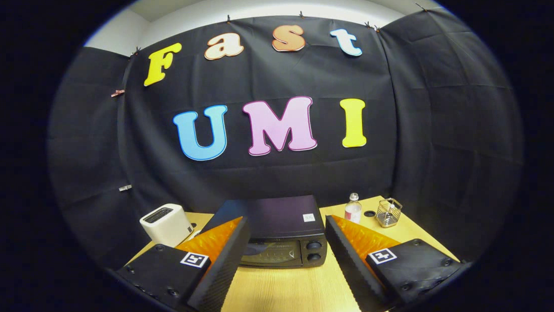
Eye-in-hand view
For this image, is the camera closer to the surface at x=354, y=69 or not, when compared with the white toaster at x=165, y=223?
No
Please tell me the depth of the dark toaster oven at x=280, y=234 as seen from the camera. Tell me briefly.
Somewhere near 350 millimeters.
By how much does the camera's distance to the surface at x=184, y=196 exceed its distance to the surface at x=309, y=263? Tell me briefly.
Approximately 466 millimeters.
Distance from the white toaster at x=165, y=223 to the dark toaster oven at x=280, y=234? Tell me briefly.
Approximately 453 millimeters.
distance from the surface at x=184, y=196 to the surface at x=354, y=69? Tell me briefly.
Around 1347 millimeters.
